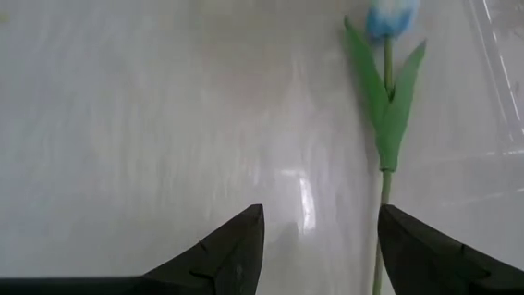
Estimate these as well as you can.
<question>Which way must you shift to be aligned with the white tulip at (386,88): left or right?</question>
<answer>right</answer>
